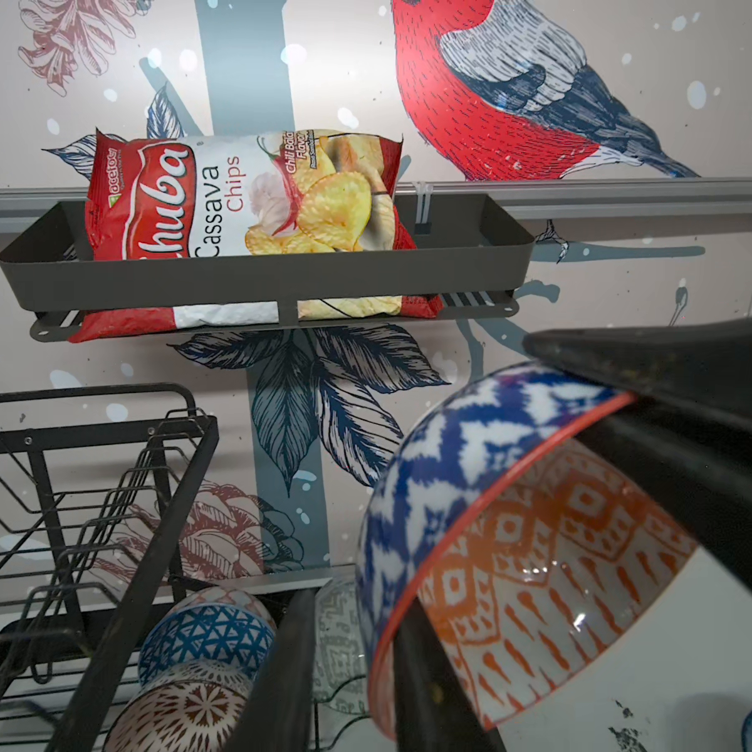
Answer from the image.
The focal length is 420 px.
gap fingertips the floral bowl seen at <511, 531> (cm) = 9.0
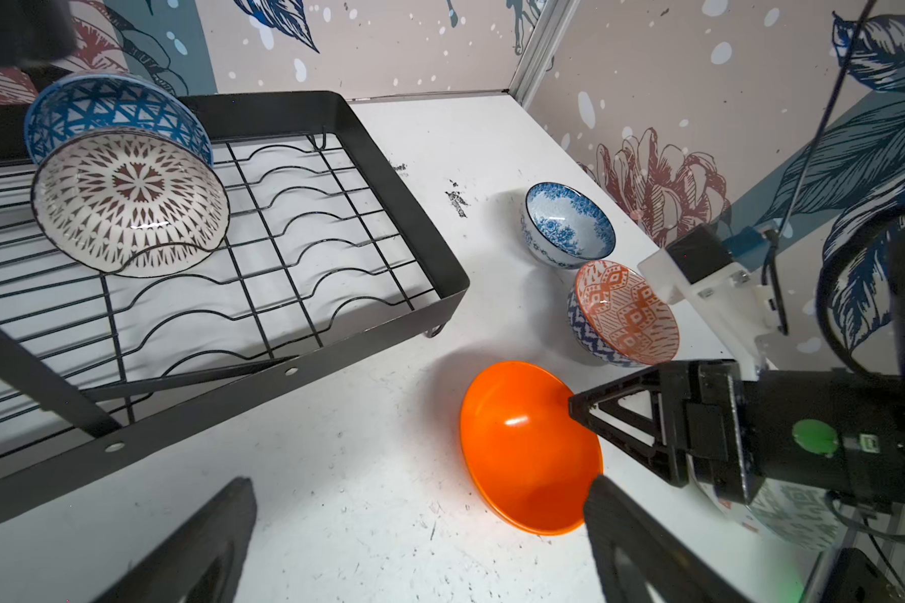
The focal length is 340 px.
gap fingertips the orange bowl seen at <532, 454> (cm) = 21.5
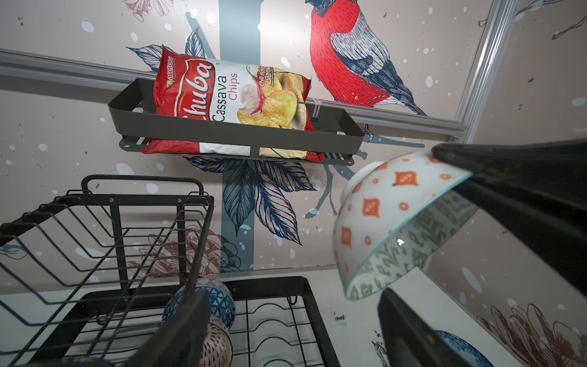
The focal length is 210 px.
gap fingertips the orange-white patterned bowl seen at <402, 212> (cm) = 6.4
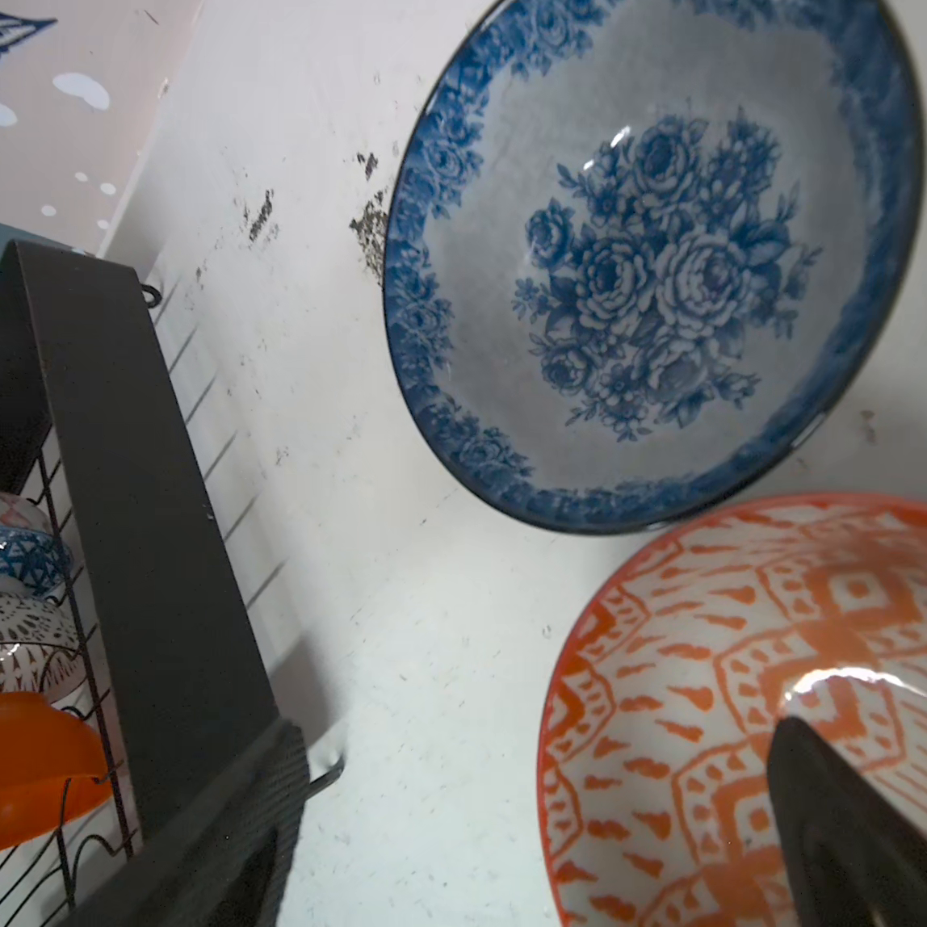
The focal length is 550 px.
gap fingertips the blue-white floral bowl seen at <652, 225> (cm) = 12.7
